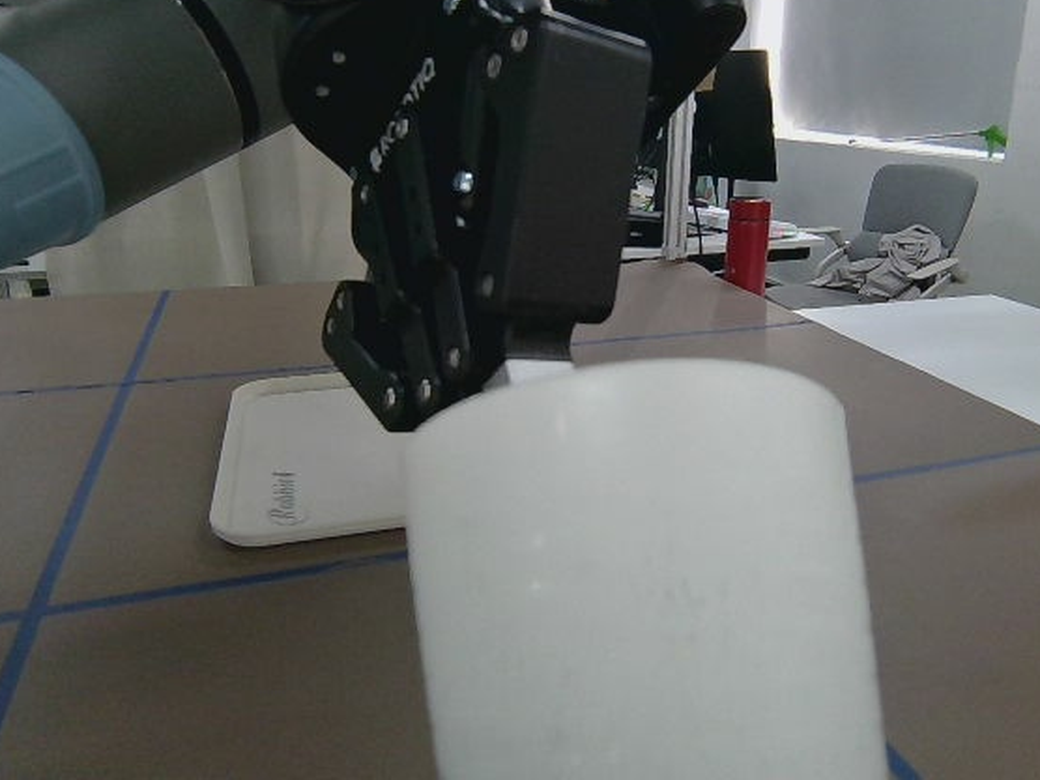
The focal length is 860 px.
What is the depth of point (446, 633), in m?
0.131
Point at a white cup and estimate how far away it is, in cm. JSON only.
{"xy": [633, 535], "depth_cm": 12.1}
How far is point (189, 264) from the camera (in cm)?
170.3
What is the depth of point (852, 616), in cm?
13.1
